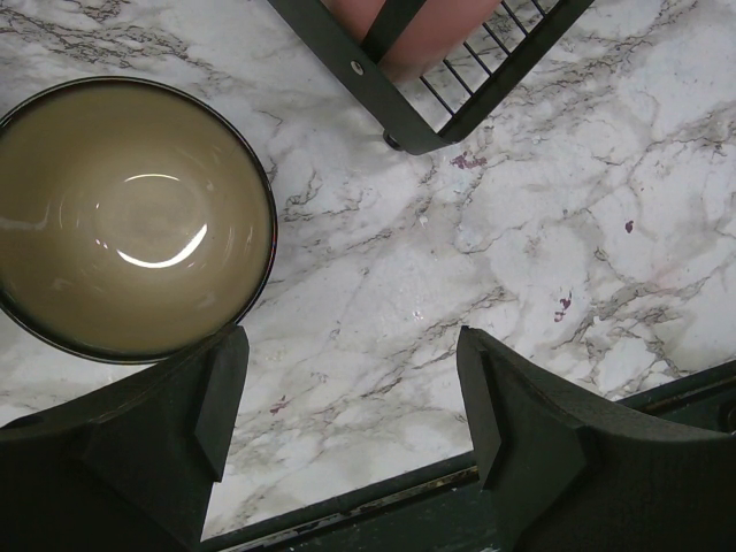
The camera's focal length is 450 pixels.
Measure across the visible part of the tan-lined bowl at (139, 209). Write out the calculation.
Real size ≈ 12.3 cm
Opposite edges: (138, 79), (138, 362)
Size in pixels = 362 − 79 = 283 px
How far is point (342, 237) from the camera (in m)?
0.29
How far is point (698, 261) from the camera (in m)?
0.37
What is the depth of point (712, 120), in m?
0.35
